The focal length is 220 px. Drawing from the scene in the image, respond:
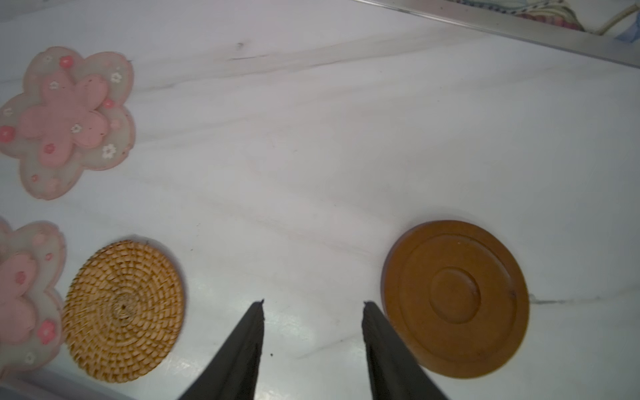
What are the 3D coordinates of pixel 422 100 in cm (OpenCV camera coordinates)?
(10.3, -7.9, 20.8)

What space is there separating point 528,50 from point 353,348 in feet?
0.974

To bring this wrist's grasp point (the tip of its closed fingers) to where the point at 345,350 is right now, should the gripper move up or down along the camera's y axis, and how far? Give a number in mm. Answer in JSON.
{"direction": "down", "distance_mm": 69}

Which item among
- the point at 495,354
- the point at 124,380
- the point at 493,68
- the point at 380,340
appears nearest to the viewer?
the point at 380,340

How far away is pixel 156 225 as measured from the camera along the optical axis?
0.677 ft

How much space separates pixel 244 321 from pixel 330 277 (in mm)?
118

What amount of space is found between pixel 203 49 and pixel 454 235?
0.952 feet

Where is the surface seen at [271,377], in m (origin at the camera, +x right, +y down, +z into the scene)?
(-0.034, 0.141, 0.182)

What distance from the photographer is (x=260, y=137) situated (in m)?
0.213

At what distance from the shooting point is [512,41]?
0.695 ft

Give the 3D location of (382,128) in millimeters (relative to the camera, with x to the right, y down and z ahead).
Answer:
(64, -55, 207)

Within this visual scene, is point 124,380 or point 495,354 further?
point 124,380

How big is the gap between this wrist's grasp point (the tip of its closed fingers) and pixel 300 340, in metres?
0.110

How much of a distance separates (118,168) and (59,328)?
14.1cm

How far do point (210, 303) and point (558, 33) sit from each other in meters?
0.410

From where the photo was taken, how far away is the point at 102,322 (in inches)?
7.72

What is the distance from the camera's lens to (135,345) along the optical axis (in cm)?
19.2

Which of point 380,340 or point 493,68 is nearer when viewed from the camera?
point 380,340

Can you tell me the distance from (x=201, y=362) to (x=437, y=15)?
375mm

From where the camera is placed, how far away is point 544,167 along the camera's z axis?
7.59 inches

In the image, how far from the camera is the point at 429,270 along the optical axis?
0.599 feet

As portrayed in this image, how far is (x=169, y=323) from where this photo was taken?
0.192 metres

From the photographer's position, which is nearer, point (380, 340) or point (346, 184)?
point (380, 340)

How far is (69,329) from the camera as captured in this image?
0.646 ft

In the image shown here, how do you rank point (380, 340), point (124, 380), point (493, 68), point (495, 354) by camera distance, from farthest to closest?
point (493, 68) > point (124, 380) > point (495, 354) > point (380, 340)

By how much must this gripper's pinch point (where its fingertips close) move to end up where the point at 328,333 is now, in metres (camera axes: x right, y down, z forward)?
(0.012, 0.058, 0.088)

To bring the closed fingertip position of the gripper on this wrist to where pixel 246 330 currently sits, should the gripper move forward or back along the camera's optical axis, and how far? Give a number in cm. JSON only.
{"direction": "back", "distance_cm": 1.9}
